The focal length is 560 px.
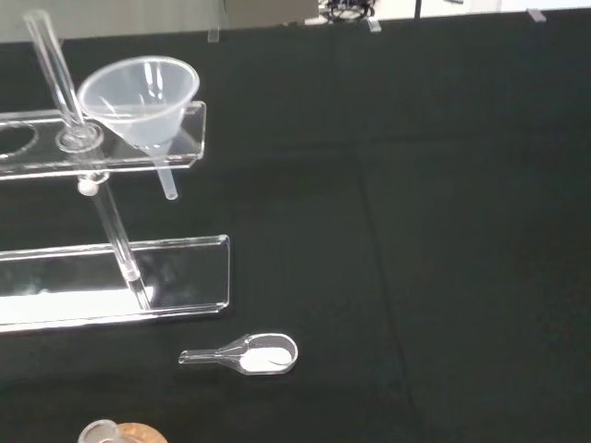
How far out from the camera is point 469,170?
0.695 metres

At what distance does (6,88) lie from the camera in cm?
84.3

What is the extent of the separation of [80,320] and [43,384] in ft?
0.224

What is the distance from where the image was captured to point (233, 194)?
67.3 centimetres

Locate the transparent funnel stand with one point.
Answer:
[183,152]

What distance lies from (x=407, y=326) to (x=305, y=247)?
140 mm

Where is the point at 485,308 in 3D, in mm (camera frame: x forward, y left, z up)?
(551, -184, -85)

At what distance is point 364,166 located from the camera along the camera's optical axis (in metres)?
0.706

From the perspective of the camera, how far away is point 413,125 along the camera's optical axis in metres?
0.762

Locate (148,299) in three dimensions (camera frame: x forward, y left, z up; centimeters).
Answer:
(56.6, 14.7, -7.8)

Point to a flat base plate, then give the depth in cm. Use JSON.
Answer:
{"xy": [111, 282], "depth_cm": 58.2}

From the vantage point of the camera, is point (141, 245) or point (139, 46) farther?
point (139, 46)

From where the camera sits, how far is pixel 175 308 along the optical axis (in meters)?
0.557

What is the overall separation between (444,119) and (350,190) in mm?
196

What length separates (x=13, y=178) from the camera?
42.9 centimetres

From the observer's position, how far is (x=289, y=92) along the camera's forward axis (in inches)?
32.49

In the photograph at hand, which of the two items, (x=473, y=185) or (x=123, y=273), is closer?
(x=123, y=273)

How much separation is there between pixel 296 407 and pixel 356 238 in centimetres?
20.7

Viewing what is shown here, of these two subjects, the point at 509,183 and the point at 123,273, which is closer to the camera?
the point at 123,273

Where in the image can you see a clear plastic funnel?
(141, 96)
